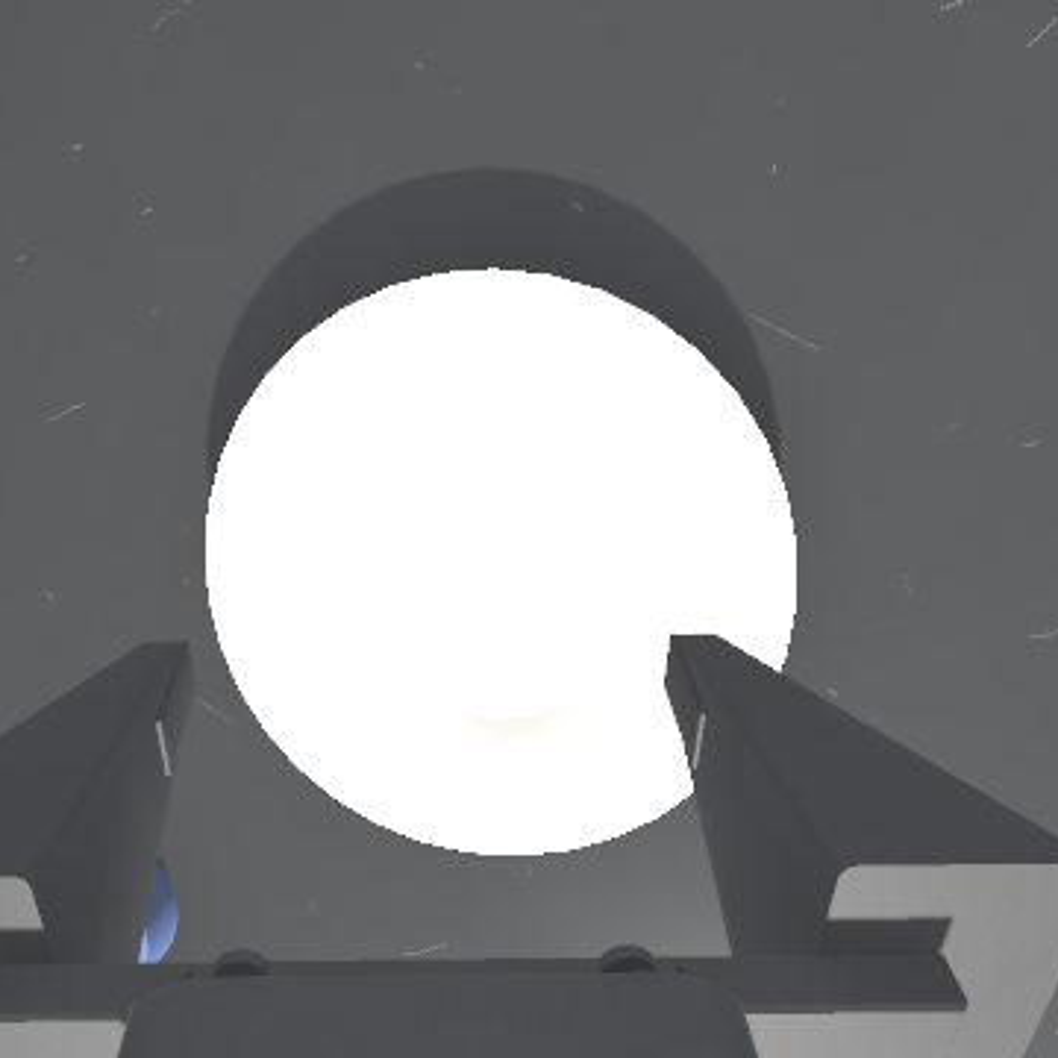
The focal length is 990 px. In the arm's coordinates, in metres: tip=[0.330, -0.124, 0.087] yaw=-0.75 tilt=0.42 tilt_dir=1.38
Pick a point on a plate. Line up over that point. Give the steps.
Plate: pixel (492, 556)
Spot straight below the gripper: (528, 528)
Error right in the image ≈ -0.010 m
Error up in the image ≈ -0.009 m
Image right, in the arm's axes = (cos(yaw), sin(yaw)) = (cos(-0.75), sin(-0.75)) = (0.732, -0.682)
Image up, in the arm's axes = (-sin(yaw), cos(yaw)) = (0.682, 0.732)
Move = error right × image right + error up × image up = -0.010 × (0.732, -0.682) + (-0.009) × (0.682, 0.732) = (-0.013, 0.000) m
Goal = tip + move = (0.330, -0.124) + (-0.013, 0.000) = (0.317, -0.124) m
Distance to move = √((-0.013)² + 0.000²) = 0.013 m
Already lined up (within 0.02 m)? 0.013 < 0.02, so yes
